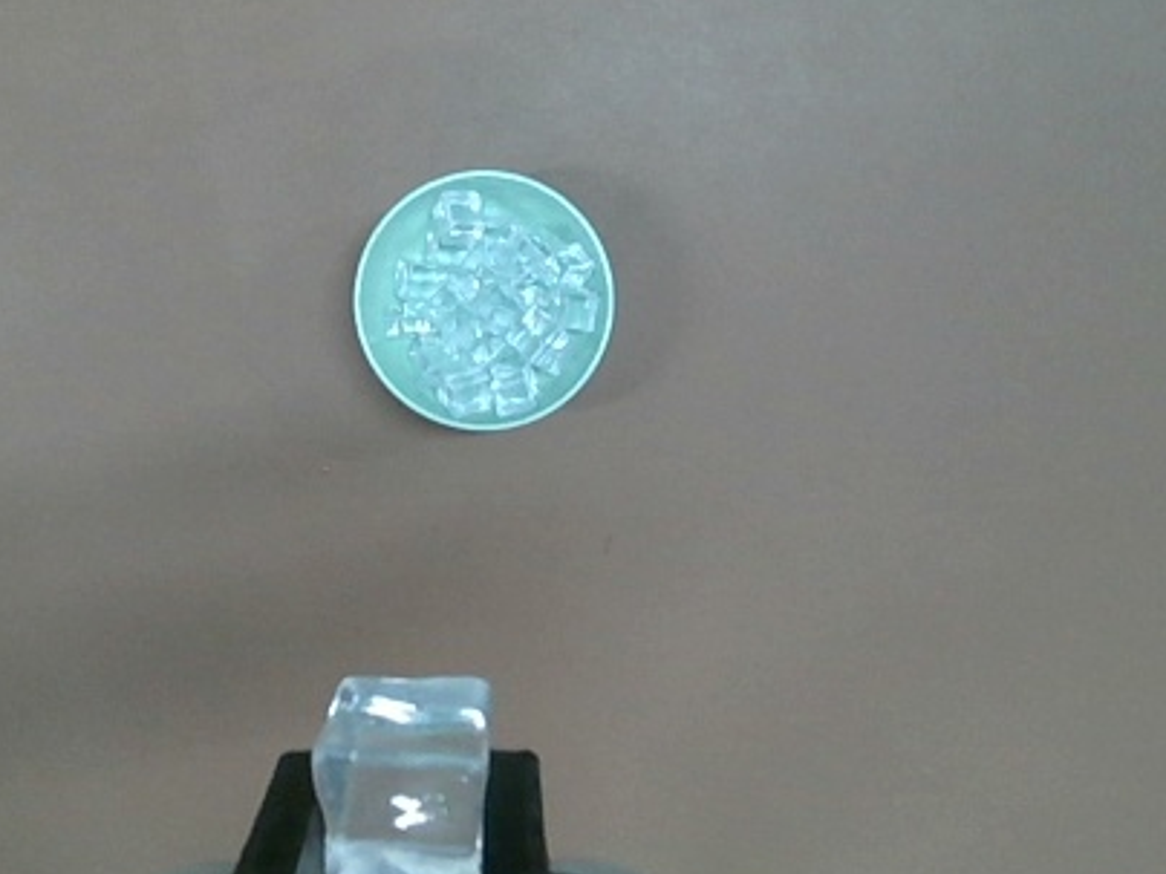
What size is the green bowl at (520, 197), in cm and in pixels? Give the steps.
Physical size ≈ 13.5 cm
Edges: (484, 171), (484, 431)
Size in pixels = 431 - 171 = 260 px
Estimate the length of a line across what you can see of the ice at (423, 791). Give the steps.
Physical size ≈ 2.2 cm
Edges: (316, 791), (483, 791)
Size in pixels = 483 - 316 = 167 px
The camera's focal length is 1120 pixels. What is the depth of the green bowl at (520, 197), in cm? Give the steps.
Depth = focal length * physical size / size in pixels = 1120 * 13.5 / 260 = 58.2 cm
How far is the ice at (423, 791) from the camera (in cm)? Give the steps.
Depth = focal length * physical size / size in pixels = 1120 * 2.2 / 167 = 14.8 cm
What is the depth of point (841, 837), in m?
0.674
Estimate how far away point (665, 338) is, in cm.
62.7
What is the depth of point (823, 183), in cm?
61.0
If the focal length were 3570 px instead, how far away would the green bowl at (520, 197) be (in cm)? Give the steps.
Depth = focal length * physical size / size in pixels = 3570 * 13.5 / 260 = 185.4 cm
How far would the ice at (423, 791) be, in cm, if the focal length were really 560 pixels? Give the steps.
Depth = focal length * physical size / size in pixels = 560 * 2.2 / 167 = 7.4 cm
